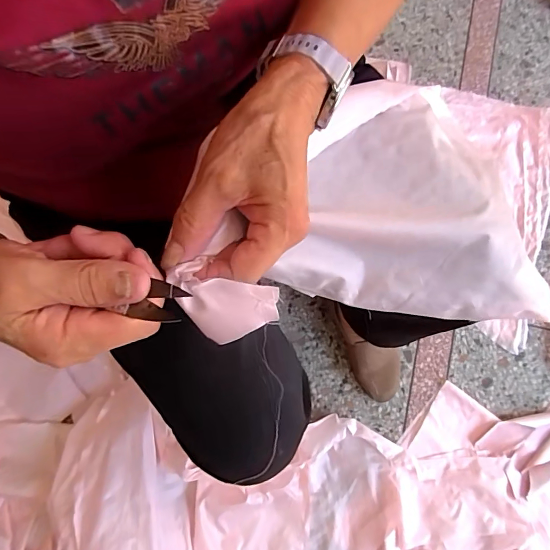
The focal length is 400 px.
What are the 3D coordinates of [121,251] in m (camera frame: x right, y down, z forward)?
(-0.086, -0.013, 0.246)

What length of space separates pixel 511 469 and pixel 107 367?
30.35 inches

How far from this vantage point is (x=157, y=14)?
23.9cm

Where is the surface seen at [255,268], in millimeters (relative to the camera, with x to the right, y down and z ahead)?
(-10, -3, 239)

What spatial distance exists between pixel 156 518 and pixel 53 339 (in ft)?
1.88

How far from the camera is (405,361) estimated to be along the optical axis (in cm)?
76.5

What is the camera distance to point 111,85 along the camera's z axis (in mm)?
254

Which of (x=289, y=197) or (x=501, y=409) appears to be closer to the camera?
(x=289, y=197)

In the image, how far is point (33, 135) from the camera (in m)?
0.27

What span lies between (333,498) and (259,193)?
669mm

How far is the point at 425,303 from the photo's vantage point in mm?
366

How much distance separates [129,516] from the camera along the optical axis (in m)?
0.65

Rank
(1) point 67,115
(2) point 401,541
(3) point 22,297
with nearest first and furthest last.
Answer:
1. (3) point 22,297
2. (1) point 67,115
3. (2) point 401,541

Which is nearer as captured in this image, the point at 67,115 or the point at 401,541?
the point at 67,115

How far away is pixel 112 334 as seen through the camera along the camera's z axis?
230mm

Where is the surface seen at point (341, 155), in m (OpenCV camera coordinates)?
(0.063, -0.110, 0.370)

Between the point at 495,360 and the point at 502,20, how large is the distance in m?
0.80

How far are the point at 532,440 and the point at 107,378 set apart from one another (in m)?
0.80

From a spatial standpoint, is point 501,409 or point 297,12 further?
point 501,409

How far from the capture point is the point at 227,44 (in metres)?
0.27

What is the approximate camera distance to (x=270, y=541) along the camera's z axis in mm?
697

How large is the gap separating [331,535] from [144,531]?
31.4 centimetres

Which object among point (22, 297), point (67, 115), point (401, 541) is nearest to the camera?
point (22, 297)
